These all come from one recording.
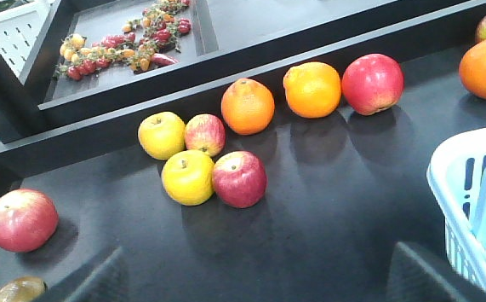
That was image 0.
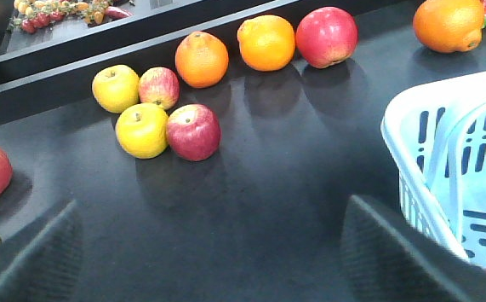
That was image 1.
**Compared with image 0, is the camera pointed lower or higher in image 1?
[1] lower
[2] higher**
1

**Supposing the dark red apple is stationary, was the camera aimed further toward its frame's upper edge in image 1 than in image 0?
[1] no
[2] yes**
1

